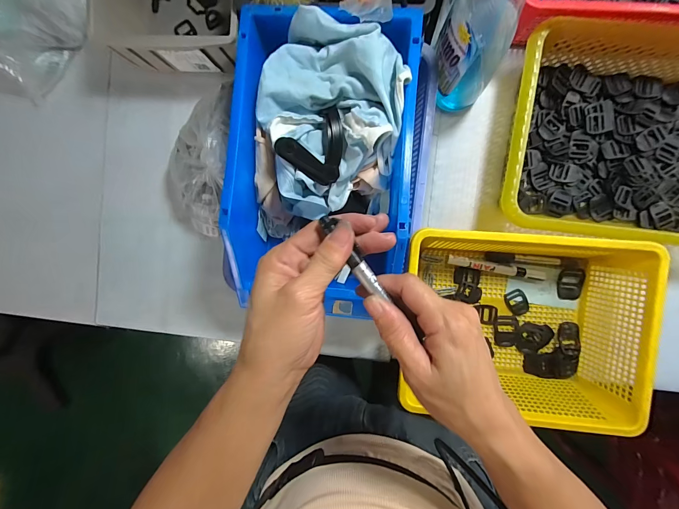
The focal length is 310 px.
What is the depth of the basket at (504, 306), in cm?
43.8
